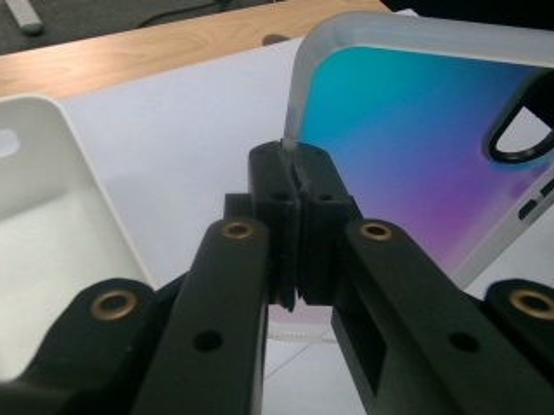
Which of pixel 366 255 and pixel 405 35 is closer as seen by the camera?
pixel 366 255

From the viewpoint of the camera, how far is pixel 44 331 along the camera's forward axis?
0.235 metres

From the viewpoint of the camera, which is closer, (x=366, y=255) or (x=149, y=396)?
(x=149, y=396)

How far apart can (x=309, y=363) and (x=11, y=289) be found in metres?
0.212

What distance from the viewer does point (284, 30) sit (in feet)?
1.708

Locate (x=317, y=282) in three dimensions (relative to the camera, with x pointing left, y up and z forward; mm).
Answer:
(-9, -18, 89)

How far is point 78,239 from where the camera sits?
0.271 meters

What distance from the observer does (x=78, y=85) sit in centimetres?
37.4

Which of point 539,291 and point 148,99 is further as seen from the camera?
point 148,99

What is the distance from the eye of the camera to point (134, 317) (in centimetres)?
5.9

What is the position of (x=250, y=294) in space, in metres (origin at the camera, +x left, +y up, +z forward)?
(0.004, -0.014, 0.061)

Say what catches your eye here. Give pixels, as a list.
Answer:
- phone case (421,163)

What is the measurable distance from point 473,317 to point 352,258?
0.076 ft

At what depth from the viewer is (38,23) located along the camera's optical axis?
48.23 inches

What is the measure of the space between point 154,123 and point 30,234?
0.478ft

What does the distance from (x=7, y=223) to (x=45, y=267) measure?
0.150 ft

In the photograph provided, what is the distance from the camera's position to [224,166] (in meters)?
0.345

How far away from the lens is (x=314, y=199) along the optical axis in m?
0.087
